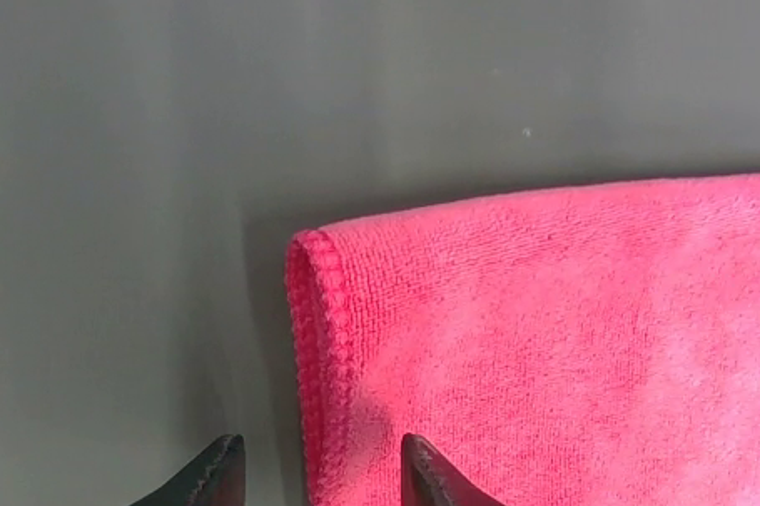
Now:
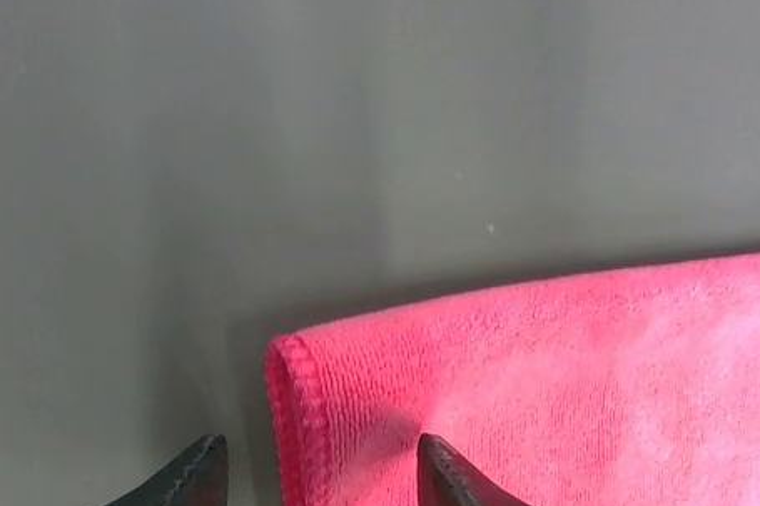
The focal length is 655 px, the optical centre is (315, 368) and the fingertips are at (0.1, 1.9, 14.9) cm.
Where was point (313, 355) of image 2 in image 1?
[336, 247]
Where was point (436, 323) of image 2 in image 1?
[466, 221]
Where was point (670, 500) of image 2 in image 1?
[699, 429]
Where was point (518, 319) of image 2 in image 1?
[551, 221]
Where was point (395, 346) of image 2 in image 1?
[422, 242]
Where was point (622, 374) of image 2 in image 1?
[657, 293]
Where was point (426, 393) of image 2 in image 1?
[453, 294]
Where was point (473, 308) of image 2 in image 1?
[504, 208]
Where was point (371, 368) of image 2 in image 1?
[397, 263]
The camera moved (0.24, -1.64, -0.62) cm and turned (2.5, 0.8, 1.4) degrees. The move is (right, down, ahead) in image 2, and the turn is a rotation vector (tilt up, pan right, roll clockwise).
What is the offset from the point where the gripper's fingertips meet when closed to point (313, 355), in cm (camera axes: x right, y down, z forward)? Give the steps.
In image 1: (336, 247)
Lens distortion: small
Without the rotation = (336, 247) rotated by (-2.5, -0.8, -1.4) degrees = (324, 276)
Shift in y = 276 - 355 = -79 px
Pixels from centre = 276 - 368 = -92 px
Depth = (focal length × move down - pixels from centre × move ahead) / shift = (655 × (-1.64) - (-92) × (-0.62)) / (-79) = (-1074.2 - 57.04) / (-79) = -1131.24 / (-79) = 14.3 cm
Right of the camera = (x - centre x) × depth / focal length = (313 - 315) × 14.3 / 655 = 0.0 cm
Down from the camera = (y - centre y) × depth / focal length = (355 - 368) × 14.3 / 655 = -0.3 cm
From the fingertips = (right, down, depth) - fingertips = (0.0, -0.3, 14.3) - (0.1, 1.9, 14.9) = (-0.1, -2.2, -0.6) cm
Is that point where the fingertips would close? no
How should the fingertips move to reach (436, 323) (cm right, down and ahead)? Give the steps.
In image 1: (466, 221)
Lens distortion: small
Without the rotation = (466, 221) rotated by (-2.5, -0.8, -1.4) degrees = (452, 248)
Shift in y = 248 - 323 = -75 px
Pixels from centre = 248 - 368 = -120 px
Depth = (focal length × move down - pixels from centre × move ahead) / shift = (655 × (-1.64) - (-120) × (-0.62)) / (-75) = (-1074.2 - 74.4) / (-75) = -1148.6 / (-75) = 15.3 cm
Right of the camera = (x - centre x) × depth / focal length = (436 - 315) × 15.3 / 655 = 2.8 cm
Down from the camera = (y - centre y) × depth / focal length = (323 - 368) × 15.3 / 655 = -1.1 cm
From the fingertips = (right, down, depth) - fingertips = (2.8, -1.1, 15.3) - (0.1, 1.9, 14.9) = (2.7, -3.0, 0.4) cm
Is that point where the fingertips would close? no
